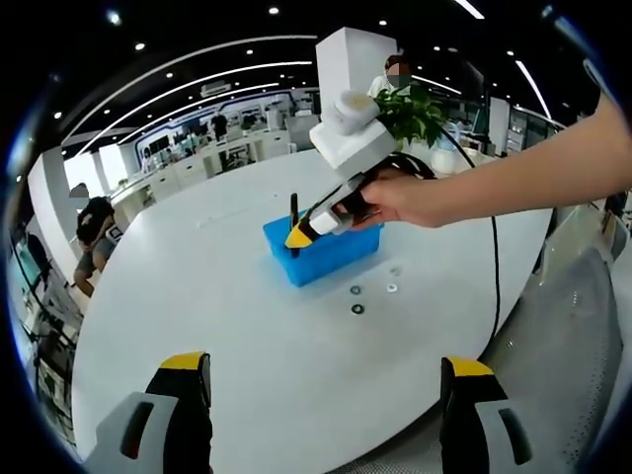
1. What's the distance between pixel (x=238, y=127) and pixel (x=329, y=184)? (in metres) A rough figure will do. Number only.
4.5
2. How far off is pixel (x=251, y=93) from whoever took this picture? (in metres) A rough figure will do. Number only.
4.0
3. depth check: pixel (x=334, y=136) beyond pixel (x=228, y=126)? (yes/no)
No.
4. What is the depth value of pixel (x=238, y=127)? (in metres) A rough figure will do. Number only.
3.7
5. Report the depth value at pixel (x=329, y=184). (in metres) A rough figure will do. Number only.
0.6
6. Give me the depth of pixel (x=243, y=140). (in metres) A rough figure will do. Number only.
2.3
